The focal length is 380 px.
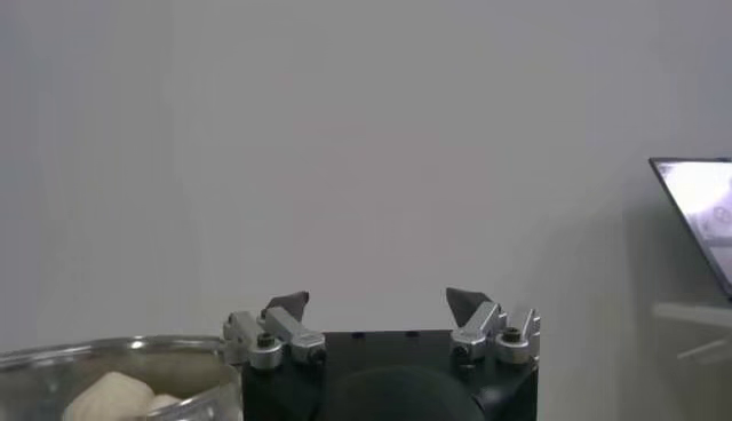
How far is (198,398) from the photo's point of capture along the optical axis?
0.23 metres

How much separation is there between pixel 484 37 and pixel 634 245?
17.52 inches

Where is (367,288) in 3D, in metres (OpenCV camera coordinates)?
(-0.002, 0.119, 0.632)

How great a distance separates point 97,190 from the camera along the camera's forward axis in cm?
61.7

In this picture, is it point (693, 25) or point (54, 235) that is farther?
point (693, 25)

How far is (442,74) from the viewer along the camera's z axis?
648 mm

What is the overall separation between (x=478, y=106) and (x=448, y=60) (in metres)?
0.10

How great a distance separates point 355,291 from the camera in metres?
0.63

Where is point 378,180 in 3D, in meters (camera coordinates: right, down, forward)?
(0.016, -0.063, 0.642)

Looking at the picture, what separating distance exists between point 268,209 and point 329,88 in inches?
9.12

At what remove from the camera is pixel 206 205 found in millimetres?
633

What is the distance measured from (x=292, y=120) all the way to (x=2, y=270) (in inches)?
20.27

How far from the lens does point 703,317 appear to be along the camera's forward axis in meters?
0.48

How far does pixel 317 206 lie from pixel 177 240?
0.24 m

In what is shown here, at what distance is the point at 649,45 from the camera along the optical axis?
2.242 ft

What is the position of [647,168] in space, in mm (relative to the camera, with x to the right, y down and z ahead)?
(496, -86, 662)

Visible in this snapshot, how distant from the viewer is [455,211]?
0.63 meters

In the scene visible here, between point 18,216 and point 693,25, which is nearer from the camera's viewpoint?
point 18,216

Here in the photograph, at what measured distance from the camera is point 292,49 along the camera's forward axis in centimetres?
64.0

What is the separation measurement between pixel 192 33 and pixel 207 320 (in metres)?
0.48
